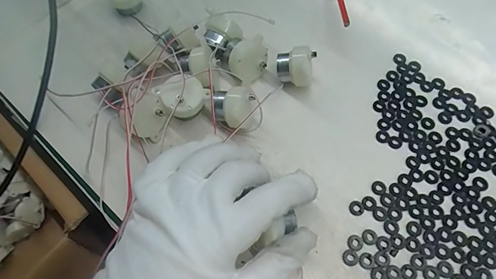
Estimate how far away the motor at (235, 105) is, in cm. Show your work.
Opposite edges: (214, 104), (257, 104)
Actual size ≈ 3.3 cm
Apparent size = 257 − 214 = 43 px
Focal length ≈ 330 px
Distance from the camera = focal length × actual size / apparent size = 330 × 3.3 / 43 = 25.3 cm
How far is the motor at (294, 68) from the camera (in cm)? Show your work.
Opposite edges: (297, 46), (297, 86)
Actual size ≈ 3.3 cm
Apparent size = 86 − 46 = 40 px
Distance from the camera = focal length × actual size / apparent size = 330 × 3.3 / 40 = 27.2 cm
